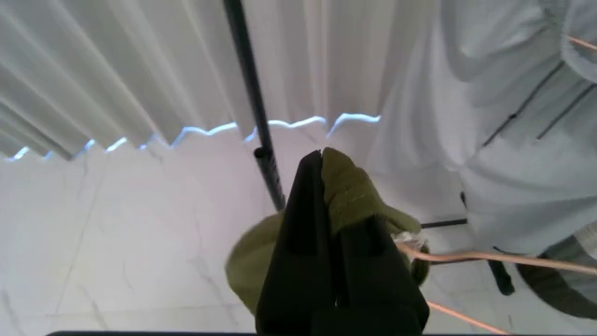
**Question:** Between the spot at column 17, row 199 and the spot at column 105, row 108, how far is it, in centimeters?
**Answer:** 66.7 cm

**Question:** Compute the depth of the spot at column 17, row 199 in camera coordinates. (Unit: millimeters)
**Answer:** 1430 mm

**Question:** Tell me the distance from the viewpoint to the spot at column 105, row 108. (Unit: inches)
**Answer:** 51.4 in

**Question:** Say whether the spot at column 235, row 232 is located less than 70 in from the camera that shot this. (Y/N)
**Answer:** Y

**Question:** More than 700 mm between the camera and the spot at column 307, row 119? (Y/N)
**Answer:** Y

